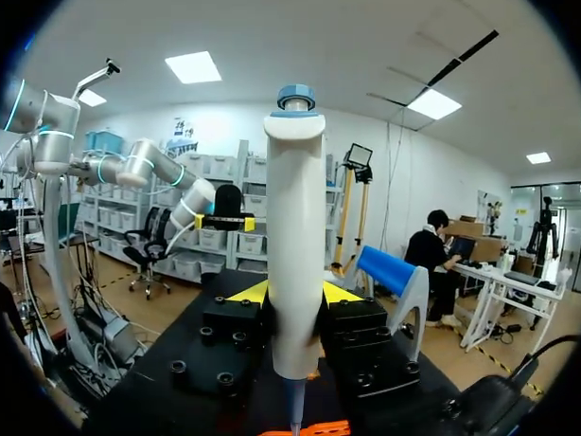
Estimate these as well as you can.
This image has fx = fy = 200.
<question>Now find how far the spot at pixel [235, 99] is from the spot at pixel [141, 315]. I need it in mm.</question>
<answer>roughly 3013 mm</answer>
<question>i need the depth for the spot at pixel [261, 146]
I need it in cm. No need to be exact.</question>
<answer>roughly 261 cm</answer>
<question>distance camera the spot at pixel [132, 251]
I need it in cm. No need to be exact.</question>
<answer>roughly 159 cm</answer>
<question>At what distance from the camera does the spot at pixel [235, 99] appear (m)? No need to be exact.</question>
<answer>roughly 2.57 m</answer>
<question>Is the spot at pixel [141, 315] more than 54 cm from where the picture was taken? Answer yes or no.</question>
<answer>yes</answer>
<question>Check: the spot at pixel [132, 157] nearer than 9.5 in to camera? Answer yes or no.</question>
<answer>no</answer>
